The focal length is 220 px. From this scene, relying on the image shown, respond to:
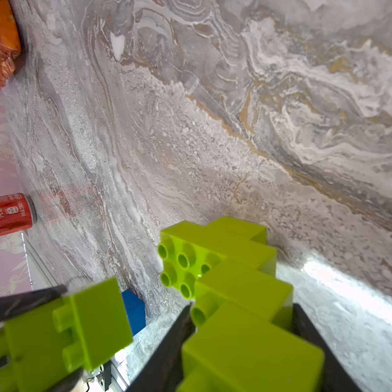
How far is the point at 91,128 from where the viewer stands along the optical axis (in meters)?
0.253

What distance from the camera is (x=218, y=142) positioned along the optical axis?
13.7 cm

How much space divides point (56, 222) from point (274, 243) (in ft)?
1.278

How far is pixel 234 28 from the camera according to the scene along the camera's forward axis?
0.371ft

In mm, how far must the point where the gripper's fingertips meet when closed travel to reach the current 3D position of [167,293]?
135

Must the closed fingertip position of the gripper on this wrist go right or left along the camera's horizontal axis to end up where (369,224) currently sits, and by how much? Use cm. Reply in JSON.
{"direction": "right", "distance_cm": 5.7}

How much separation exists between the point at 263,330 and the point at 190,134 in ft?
0.396

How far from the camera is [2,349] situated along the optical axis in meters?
0.109

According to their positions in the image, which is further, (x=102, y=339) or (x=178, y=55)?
(x=178, y=55)

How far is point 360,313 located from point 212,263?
0.076m

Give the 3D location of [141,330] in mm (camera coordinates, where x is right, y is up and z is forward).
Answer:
(-60, -146, 276)

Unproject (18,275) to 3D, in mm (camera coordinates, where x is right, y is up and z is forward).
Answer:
(-441, -190, 670)

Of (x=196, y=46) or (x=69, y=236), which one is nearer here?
(x=196, y=46)

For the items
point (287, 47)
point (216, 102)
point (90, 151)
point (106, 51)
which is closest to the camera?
point (287, 47)

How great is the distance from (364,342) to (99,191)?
0.266m

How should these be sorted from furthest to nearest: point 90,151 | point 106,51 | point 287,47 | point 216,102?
point 90,151, point 106,51, point 216,102, point 287,47

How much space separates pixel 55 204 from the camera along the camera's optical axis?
391 millimetres

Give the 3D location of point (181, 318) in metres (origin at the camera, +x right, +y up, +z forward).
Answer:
(-0.004, -0.044, 0.089)

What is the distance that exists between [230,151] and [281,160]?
1.32 inches

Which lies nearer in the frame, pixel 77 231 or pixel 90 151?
pixel 90 151

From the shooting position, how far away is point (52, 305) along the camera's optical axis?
0.117 metres

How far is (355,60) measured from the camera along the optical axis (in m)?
0.077

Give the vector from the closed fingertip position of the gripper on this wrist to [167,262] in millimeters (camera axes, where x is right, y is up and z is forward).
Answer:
(-34, 14, 36)

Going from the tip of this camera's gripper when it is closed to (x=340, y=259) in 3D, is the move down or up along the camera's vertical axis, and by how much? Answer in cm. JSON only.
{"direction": "up", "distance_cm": 2.0}

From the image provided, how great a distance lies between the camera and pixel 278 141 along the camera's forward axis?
0.353 feet

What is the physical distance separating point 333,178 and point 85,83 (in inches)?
9.69

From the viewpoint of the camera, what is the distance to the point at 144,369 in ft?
0.229
